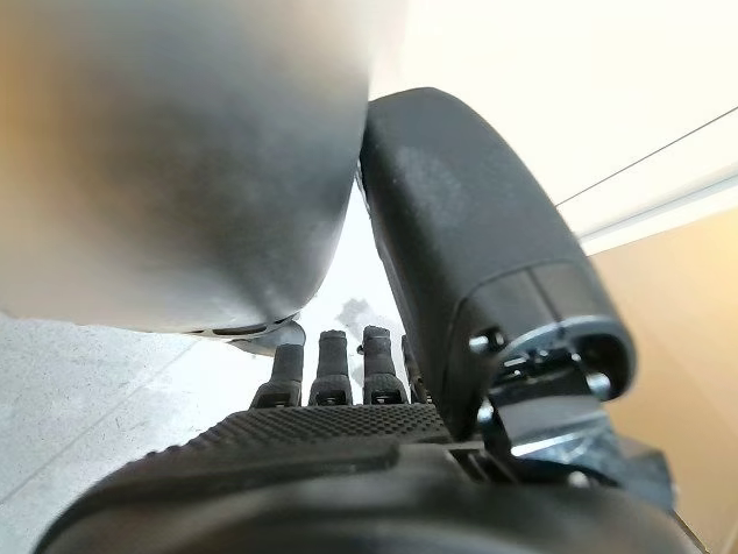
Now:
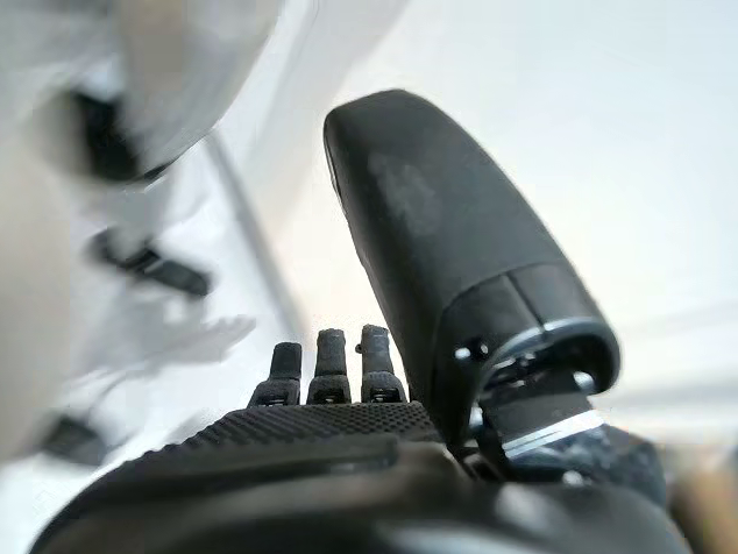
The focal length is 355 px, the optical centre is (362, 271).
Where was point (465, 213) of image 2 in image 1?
moved
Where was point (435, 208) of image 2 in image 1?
moved
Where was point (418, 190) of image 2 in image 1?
moved
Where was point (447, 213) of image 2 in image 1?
moved
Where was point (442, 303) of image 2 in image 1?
on the gripper
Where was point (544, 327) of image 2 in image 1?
on the gripper
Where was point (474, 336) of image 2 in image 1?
on the gripper
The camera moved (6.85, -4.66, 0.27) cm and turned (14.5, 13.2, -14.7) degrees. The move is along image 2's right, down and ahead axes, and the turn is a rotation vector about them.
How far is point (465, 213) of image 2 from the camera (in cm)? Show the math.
In image 1: it moved, so can't triangulate
Estimated depth ≈ 5.2 cm
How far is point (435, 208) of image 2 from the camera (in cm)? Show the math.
In image 1: it moved, so can't triangulate
Estimated depth ≈ 5.3 cm
